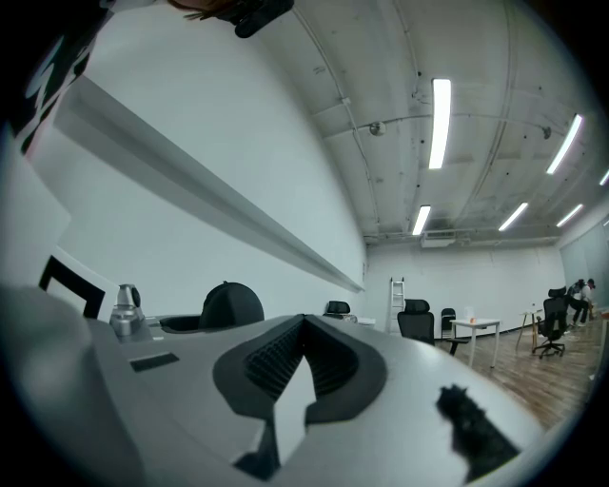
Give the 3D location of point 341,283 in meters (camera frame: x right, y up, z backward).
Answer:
(0.610, -0.754, -2.465)

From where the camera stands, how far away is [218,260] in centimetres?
65.7

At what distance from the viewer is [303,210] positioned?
3.749 feet

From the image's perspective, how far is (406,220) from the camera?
130.14 inches

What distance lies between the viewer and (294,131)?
1085 millimetres

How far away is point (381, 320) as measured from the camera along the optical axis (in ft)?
12.536

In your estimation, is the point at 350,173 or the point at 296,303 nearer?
the point at 296,303

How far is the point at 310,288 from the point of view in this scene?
1496mm

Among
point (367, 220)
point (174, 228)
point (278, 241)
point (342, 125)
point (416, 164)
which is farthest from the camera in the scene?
point (367, 220)

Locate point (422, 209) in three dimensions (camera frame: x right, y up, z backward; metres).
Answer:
(2.175, 0.608, -2.253)

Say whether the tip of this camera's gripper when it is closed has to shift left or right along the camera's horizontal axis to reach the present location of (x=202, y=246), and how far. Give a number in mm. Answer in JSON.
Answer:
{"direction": "left", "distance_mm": 485}

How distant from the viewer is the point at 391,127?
4.792 feet

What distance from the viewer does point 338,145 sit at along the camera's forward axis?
1.758 m

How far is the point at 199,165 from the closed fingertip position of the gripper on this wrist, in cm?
66.9

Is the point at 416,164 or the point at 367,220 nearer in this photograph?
the point at 416,164

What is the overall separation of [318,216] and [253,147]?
0.854 metres

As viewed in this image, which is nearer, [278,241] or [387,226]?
[278,241]

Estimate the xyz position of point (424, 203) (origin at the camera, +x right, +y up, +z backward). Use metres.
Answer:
(2.645, 0.871, -2.627)

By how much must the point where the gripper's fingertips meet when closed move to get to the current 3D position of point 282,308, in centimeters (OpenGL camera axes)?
(-19.0, -47.8, -95.9)

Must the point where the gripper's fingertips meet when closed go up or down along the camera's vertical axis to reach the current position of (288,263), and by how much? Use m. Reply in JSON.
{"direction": "down", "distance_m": 0.132}

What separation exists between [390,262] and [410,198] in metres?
2.322

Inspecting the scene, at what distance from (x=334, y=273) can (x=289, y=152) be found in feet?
5.564

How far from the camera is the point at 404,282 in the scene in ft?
12.634

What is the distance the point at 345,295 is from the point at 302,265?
1787 millimetres

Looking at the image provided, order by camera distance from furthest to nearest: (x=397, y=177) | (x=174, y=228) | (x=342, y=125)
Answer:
(x=397, y=177) > (x=342, y=125) > (x=174, y=228)

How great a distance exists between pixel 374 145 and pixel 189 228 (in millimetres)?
2384

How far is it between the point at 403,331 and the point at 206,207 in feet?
6.430
